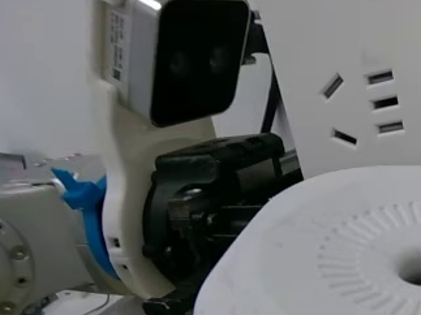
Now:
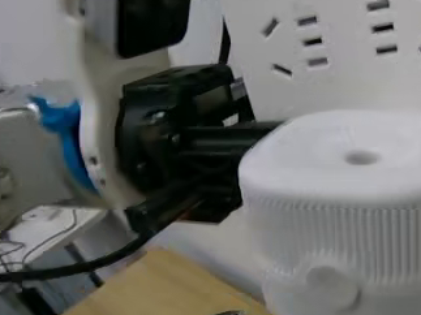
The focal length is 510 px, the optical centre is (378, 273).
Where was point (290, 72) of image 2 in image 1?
[354, 140]
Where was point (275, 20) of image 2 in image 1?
[339, 77]
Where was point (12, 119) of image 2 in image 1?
[35, 194]
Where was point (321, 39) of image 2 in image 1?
[396, 99]
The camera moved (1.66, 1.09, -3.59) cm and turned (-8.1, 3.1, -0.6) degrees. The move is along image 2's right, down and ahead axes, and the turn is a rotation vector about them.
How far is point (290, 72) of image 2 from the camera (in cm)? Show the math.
In image 1: (354, 140)
Lens distortion: small
Without the rotation = (354, 140) rotated by (8.1, -3.1, 0.6) degrees = (326, 58)
Shift in x = 326 - 290 = 36 px
Pixels from centre = 326 - 378 = -52 px
Depth = (focal length * move right - pixels from centre * move ahead) / shift = (510 * 1.66 - (-52) * (-3.59)) / 36 = (846.6 - 186.68) / 36 = 659.92 / 36 = 18.3 cm
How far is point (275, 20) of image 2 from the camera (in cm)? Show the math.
In image 1: (339, 77)
Lens distortion: too large to triangulate
Depth by eye ~ 17.2 cm
